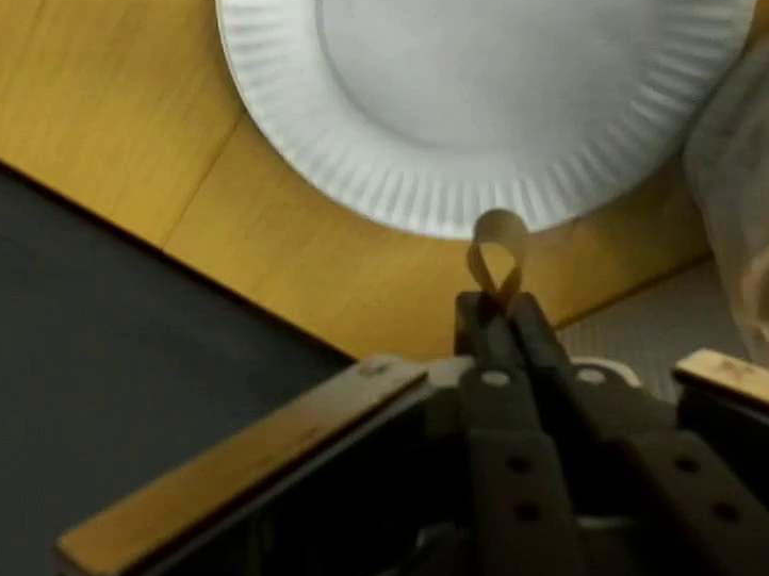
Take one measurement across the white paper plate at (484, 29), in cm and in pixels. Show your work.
Actual size ≈ 22.3 cm
Opposite edges: (227, 59), (732, 59)
Size in pixels = 732 − 227 = 505 px
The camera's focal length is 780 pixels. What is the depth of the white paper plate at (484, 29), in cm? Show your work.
Distance = focal length × actual size / size in pixels = 780 × 22.3 / 505 = 34.4 cm
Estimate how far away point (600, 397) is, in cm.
12.3
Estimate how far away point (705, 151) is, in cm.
30.6
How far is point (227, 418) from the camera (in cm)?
46.7
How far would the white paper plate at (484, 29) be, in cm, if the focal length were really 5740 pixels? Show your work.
Distance = focal length × actual size / size in pixels = 5740 × 22.3 / 505 = 253.5 cm
